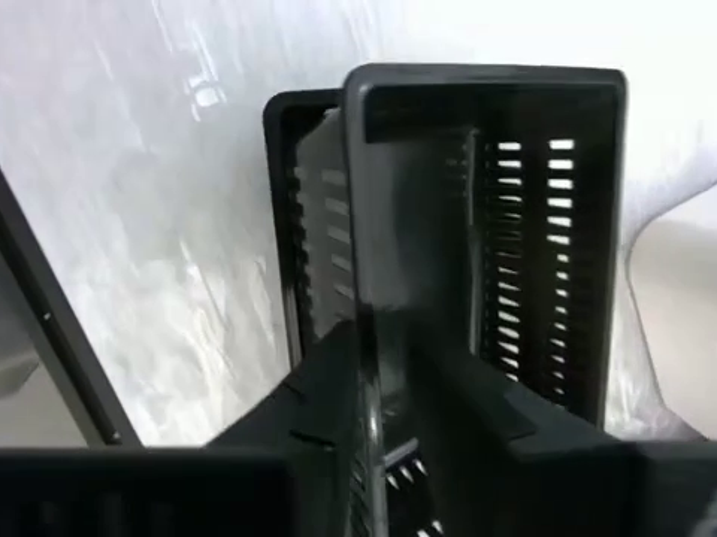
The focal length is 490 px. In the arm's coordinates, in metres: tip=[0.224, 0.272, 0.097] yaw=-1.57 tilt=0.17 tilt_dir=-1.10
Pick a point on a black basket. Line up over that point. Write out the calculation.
Black basket: pixel (528, 224)
Where the gripper would land: (334, 240)
Offset right in the picture: about 0.065 m
Offset up in the picture: about 0.013 m
Picture right, in the arm's axes = (cos(yaw), sin(yaw)) = (cos(-1.57), sin(-1.57)) = (0.001, -1.000)
Picture up, in the arm's axes = (-sin(yaw), cos(yaw)) = (1.000, 0.001)
Move = offset right * picture right + offset up * picture up = 0.065 * (0.001, -1.000) + 0.013 * (1.000, 0.001) = (0.013, -0.065) m
Goal = tip + move = (0.224, 0.272) + (0.013, -0.065) = (0.237, 0.207) m
Length of the move = sqrt(0.013^2 + (-0.065)^2) = 0.066 m
Lined up before moving (within 0.02 m)? 0.066 >= 0.02, so no
